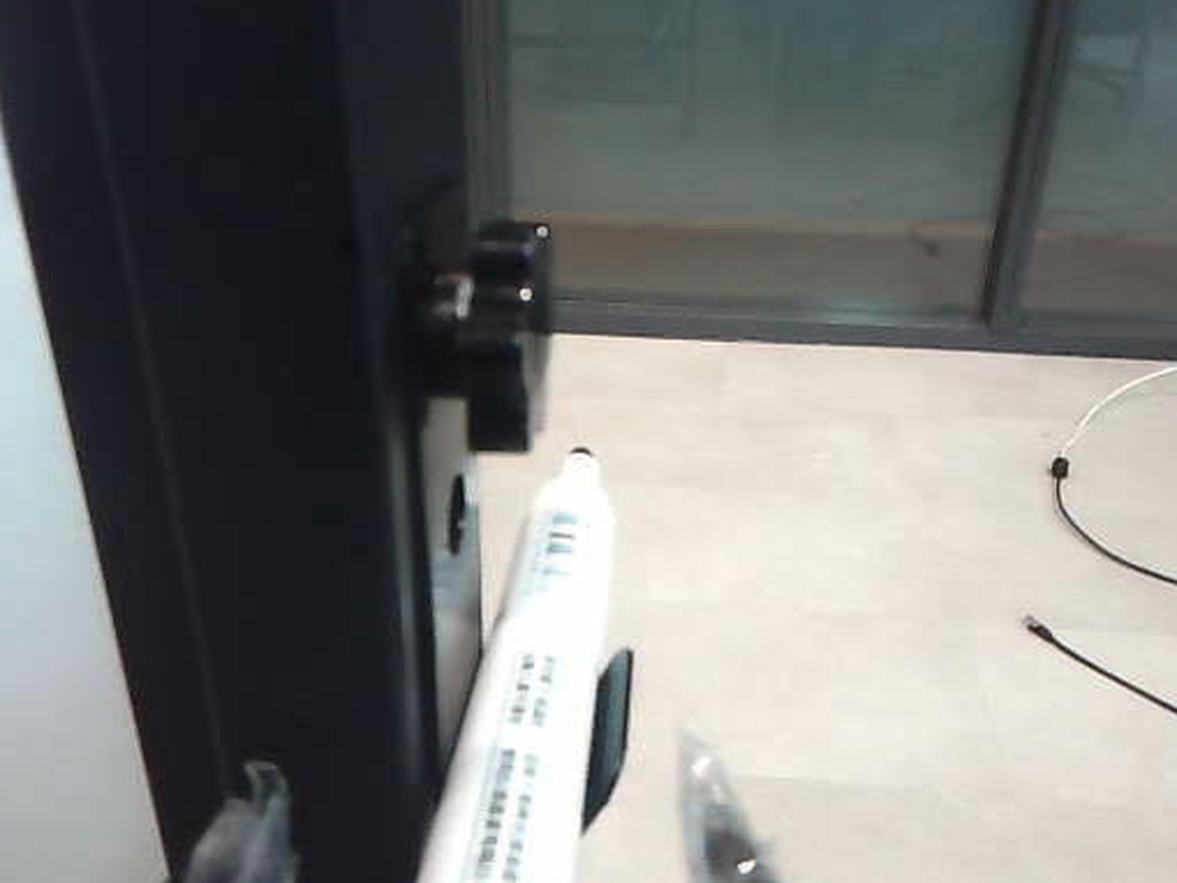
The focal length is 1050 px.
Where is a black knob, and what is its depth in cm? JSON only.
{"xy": [491, 308], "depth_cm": 9.5}
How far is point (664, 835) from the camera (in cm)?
110.5
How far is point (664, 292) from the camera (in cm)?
218.4
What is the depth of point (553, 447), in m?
1.845
